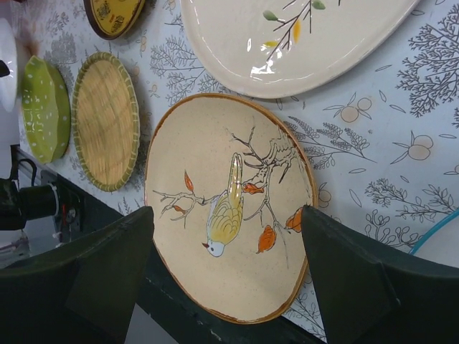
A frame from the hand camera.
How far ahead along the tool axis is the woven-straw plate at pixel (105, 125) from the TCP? approx. 0.220 m
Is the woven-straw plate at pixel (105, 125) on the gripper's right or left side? left
